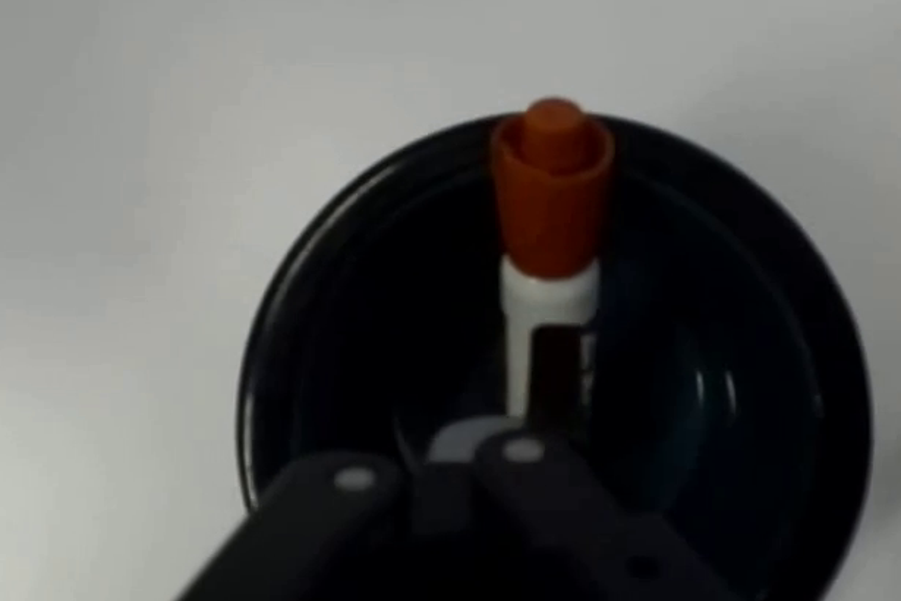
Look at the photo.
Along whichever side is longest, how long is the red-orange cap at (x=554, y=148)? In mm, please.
About 29 millimeters.
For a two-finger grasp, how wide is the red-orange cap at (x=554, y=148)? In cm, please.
1.7 centimeters, roughly.
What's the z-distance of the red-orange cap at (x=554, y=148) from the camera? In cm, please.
16.1 centimeters or so.
